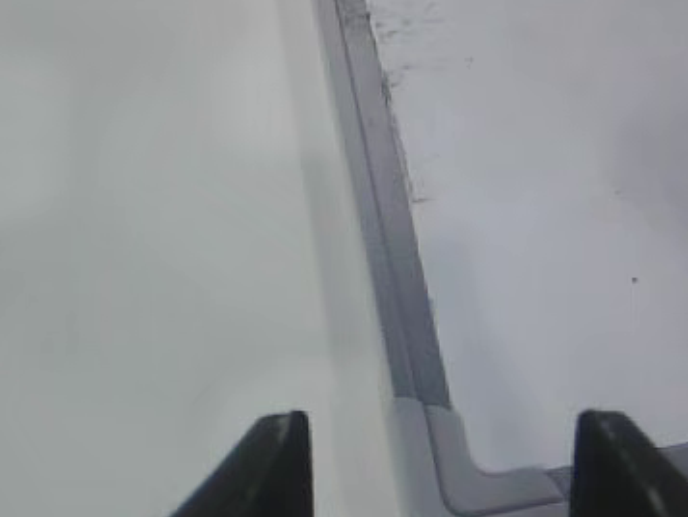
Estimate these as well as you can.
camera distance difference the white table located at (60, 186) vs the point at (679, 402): 4.6 centimeters
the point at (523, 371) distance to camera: 29.6 centimeters
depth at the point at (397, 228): 31.7 centimeters
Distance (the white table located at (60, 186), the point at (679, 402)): 21.7 centimeters
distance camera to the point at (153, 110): 34.4 centimeters
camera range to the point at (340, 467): 29.3 centimeters
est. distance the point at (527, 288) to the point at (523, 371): 2.8 centimeters
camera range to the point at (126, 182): 33.4 centimeters
